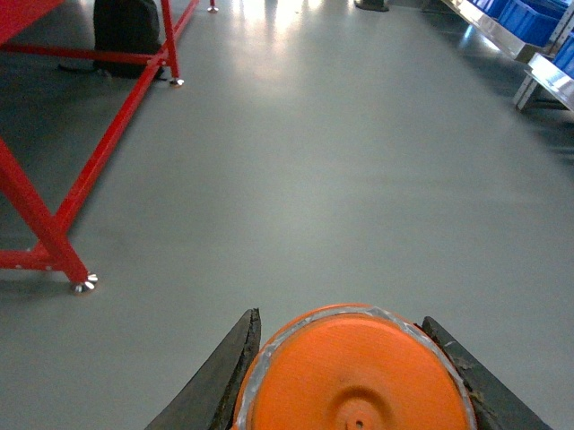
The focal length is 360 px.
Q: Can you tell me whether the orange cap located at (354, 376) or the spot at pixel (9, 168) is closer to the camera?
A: orange cap located at (354, 376)
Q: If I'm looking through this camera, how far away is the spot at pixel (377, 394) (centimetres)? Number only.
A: 6.3
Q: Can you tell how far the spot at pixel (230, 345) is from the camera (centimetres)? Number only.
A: 7.9
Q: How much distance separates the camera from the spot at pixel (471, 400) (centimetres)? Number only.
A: 6.7
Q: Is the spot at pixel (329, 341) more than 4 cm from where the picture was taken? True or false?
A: True
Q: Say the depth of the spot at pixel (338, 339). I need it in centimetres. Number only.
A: 7.0
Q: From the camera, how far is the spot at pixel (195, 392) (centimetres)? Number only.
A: 6.7
